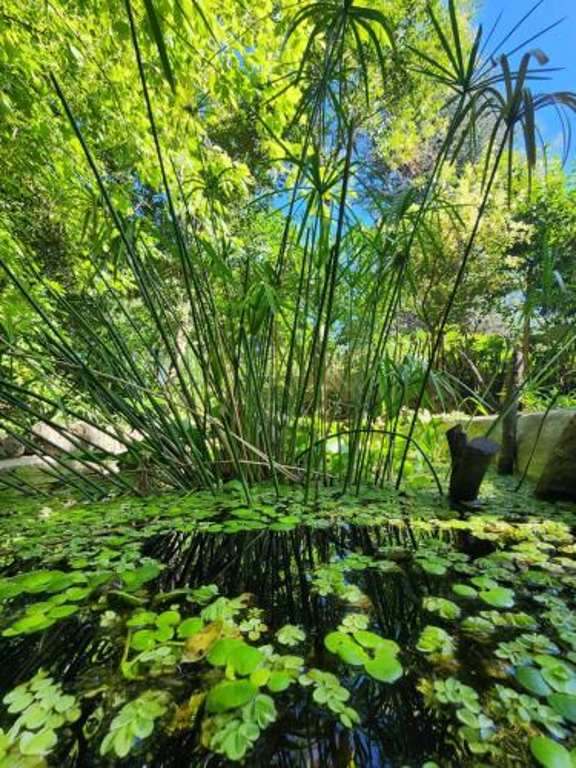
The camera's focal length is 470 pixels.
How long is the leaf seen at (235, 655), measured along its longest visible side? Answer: 4.5 centimeters.
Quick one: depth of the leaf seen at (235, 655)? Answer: Close to 40.4 centimeters.
